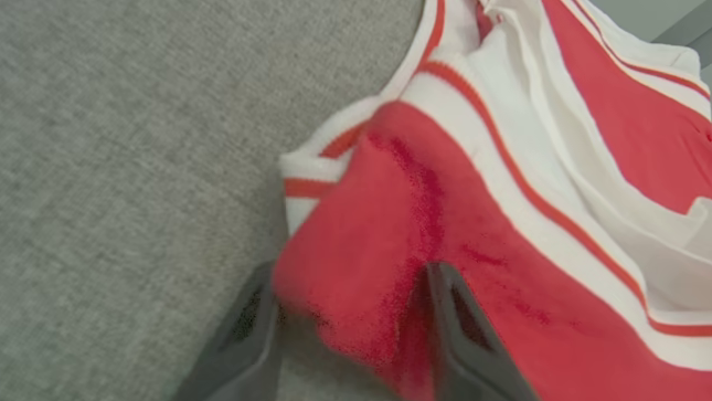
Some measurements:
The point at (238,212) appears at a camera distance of 102 mm.
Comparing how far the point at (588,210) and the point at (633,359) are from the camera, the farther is the point at (588,210).
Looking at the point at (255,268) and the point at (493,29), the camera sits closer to the point at (255,268).
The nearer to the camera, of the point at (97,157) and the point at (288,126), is the point at (97,157).
